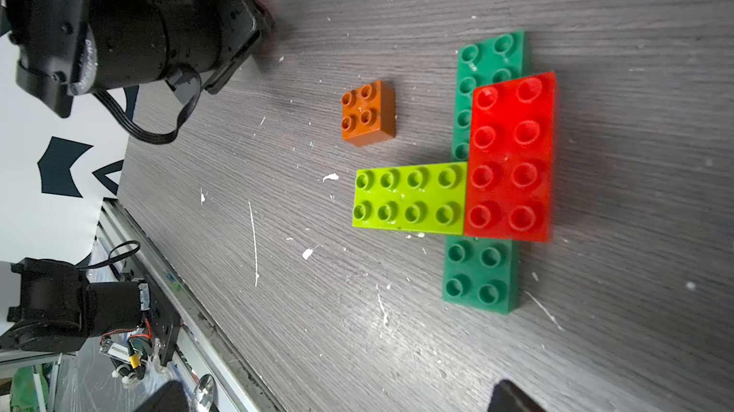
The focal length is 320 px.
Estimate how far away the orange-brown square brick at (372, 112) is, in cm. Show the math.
Real size: about 3.6 cm
Edge pixels: (343, 113), (395, 112)
Size in the image = sqrt((395 - 343)^2 + (113 - 112)^2) = 52 px
Distance from the camera = focal length * real size / size in the image = 320 * 3.6 / 52 = 22.2 cm
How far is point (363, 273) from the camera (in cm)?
22.7
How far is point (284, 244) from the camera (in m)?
0.288
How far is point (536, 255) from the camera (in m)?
0.159
